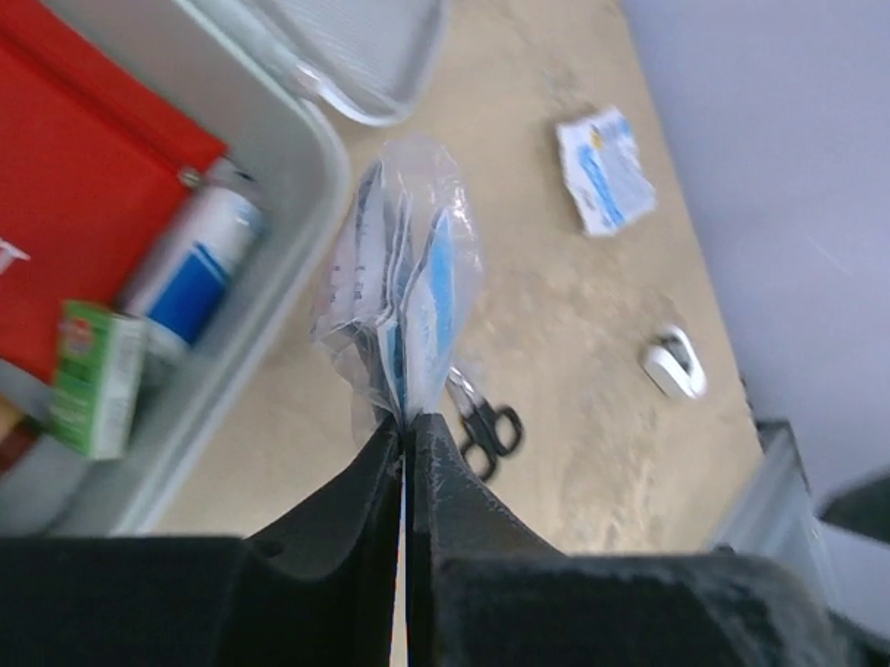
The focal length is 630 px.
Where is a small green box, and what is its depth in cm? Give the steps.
Pixel: (101, 338)
Edges: (87, 455), (106, 310)
Size in pixels = sqrt((106 - 87)^2 + (455 - 310)^2) = 146 px
Real size ≈ 5.5 cm
Distance = focal length * real size / size in pixels = 630 * 5.5 / 146 = 23.7 cm
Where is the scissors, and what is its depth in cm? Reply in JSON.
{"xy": [480, 417], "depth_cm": 42.3}
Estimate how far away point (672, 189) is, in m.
0.63
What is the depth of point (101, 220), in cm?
26.4
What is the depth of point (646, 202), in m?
0.56
